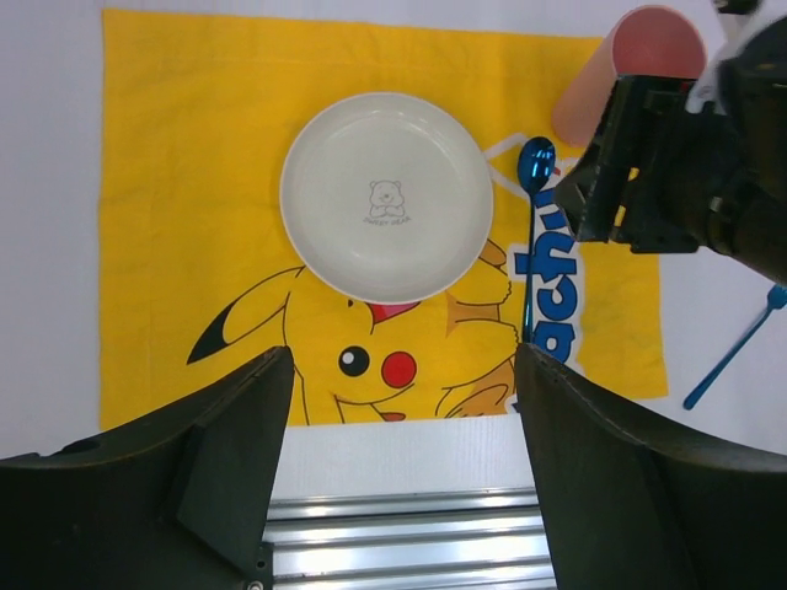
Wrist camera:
[request] What is the lateral distance, with direction, from the gripper tips to the blue spoon at (536, 156)?
[reply] Right by 13.0 cm
[request] I want to know the distance between the gripper fingertips and the white plate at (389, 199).
[reply] 33.5 cm
[request] how far is the pink cup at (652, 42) in front of gripper along the direction its pointing
[reply] 35.4 cm
[request] remaining TCP advance to the blue spoon at (536, 156)?
[reply] 32.7 cm
